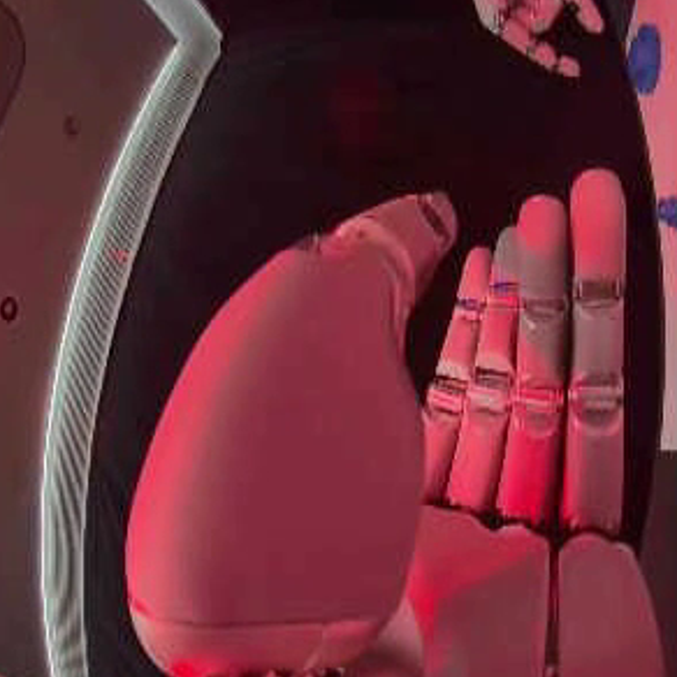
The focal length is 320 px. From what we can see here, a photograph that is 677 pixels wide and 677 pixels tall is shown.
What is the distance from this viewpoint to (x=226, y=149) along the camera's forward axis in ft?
2.99

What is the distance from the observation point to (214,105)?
997 mm

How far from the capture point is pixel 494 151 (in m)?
0.59

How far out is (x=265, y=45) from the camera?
0.96m

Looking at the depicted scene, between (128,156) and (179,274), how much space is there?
43.2 cm

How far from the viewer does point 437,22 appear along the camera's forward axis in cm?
69.5

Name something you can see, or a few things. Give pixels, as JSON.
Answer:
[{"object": "blue gear", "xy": [645, 59]}]

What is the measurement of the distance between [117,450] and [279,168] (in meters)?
0.87

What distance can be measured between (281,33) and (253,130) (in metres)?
0.38

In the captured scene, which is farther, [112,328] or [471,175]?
[112,328]

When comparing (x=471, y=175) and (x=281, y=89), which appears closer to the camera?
(x=471, y=175)

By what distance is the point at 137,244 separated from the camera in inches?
38.77

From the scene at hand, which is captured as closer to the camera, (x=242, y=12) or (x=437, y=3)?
(x=437, y=3)

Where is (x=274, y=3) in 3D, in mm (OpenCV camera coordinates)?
(-304, -1094, 1009)

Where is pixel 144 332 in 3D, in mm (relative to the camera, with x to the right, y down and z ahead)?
(-612, -10, 904)

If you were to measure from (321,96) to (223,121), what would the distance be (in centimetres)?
37.5

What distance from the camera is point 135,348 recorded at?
35.83 inches

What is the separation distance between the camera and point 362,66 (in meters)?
0.77
